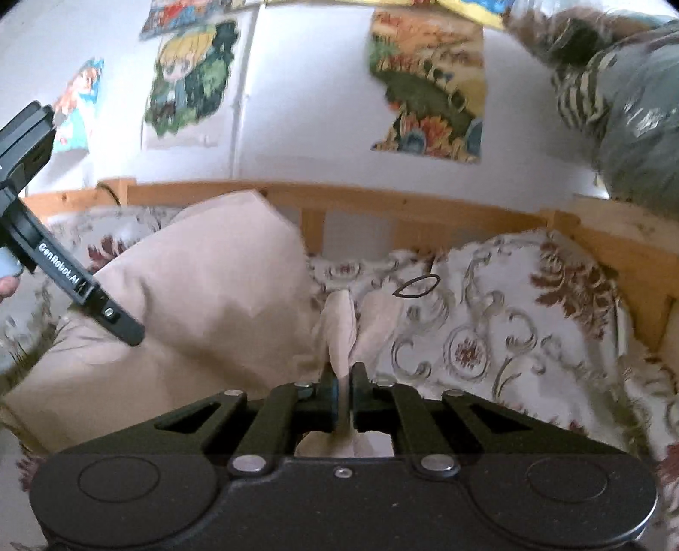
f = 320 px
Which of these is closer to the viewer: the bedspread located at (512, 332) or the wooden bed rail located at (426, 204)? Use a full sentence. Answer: In the comparison between the bedspread located at (512, 332) and the wooden bed rail located at (426, 204), the closer to the camera is the bedspread.
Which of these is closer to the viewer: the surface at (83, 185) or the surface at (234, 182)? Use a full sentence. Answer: In the comparison between the surface at (83, 185) and the surface at (234, 182), the closer to the camera is the surface at (234, 182).
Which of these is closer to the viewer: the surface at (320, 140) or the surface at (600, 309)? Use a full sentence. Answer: In the comparison between the surface at (320, 140) and the surface at (600, 309), the closer to the camera is the surface at (600, 309).
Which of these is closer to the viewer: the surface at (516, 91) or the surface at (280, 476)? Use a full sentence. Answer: In the comparison between the surface at (516, 91) and the surface at (280, 476), the closer to the camera is the surface at (280, 476).
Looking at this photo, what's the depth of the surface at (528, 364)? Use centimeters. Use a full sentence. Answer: The distance between the lens and the surface at (528, 364) is 29.7 cm.
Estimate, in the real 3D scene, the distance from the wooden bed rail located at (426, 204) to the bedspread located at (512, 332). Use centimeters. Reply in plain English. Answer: Straight-line distance, the wooden bed rail located at (426, 204) to the bedspread located at (512, 332): 33.2 cm.
